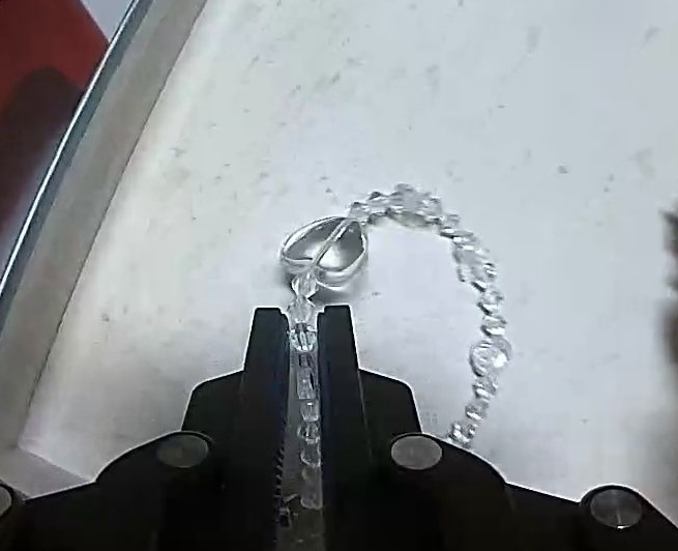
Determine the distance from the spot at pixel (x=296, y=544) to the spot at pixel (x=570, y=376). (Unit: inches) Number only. 3.0
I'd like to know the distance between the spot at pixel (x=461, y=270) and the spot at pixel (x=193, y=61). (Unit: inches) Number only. 3.4
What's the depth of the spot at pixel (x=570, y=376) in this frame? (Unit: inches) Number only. 6.0
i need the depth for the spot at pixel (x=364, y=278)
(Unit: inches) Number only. 6.0
